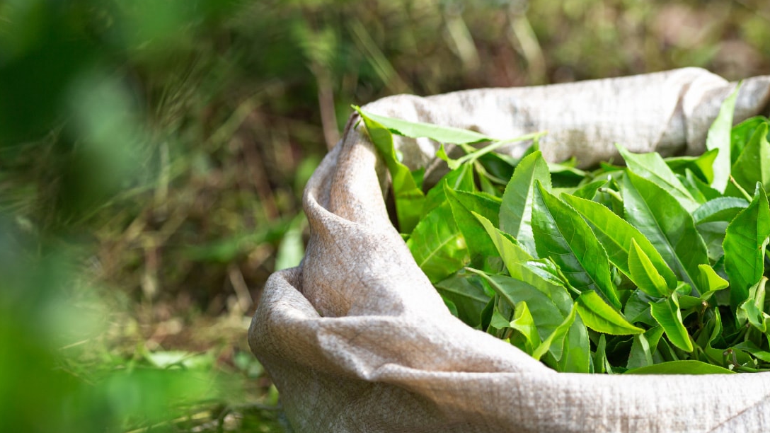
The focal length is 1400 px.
Give the true size of the light green leaf at (436, 131) along its longest axis. (in inches) Answer in a sentence.
Taking its longest dimension, the light green leaf at (436, 131) measures about 4.3 inches.

Could you estimate how far the pile of green tea leaves at (649, 247) is from the camera? (in inches) Answer in a sentence.
Relative to the camera, the pile of green tea leaves at (649, 247) sits at a depth of 33.1 inches.

So how far away from us is the light green leaf at (436, 131) in this picture? (in inches) Answer in a sentence.
By my estimate, the light green leaf at (436, 131) is 36.1 inches from the camera.

Judging from the image, how far is the light green leaf at (436, 131) from the pile of green tea leaves at (649, 247)? (in inches) Answer in a sentence.
The 3D distance between the light green leaf at (436, 131) and the pile of green tea leaves at (649, 247) comes to 6.8 inches.

